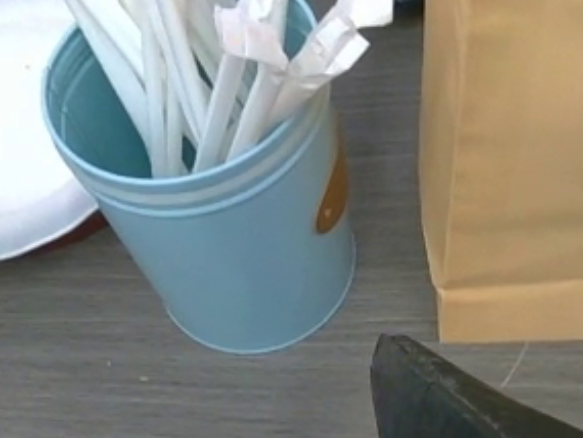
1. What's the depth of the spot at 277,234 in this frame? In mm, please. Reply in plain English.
The spot at 277,234 sits 314 millimetres from the camera.
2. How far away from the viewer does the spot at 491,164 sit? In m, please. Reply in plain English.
Relative to the camera, the spot at 491,164 sits at a depth of 0.256 metres.
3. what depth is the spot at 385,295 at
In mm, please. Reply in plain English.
The camera sees the spot at 385,295 at a depth of 405 millimetres.
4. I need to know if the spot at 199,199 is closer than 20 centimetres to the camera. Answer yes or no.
No
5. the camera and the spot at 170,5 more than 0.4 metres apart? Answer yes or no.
No
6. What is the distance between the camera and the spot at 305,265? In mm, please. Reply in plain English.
The spot at 305,265 sits 348 millimetres from the camera.
